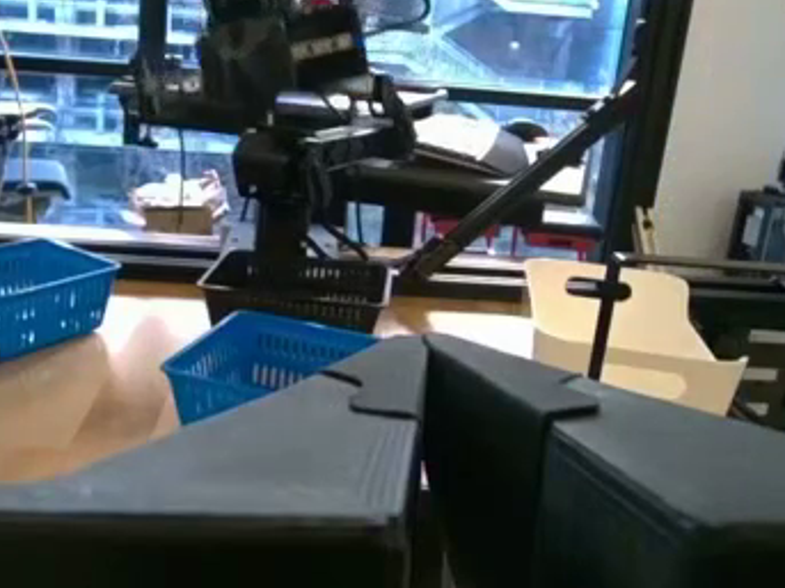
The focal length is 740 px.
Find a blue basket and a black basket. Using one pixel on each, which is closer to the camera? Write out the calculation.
Blue basket: at (40, 305), depth ≈ 59.7 cm
Black basket: at (314, 277), depth ≈ 75.8 cm
Compare the depths: 59.7 < 75.8
Answer: blue basket
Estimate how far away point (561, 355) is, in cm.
52.0
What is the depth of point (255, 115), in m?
0.62
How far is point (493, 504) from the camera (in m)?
0.07
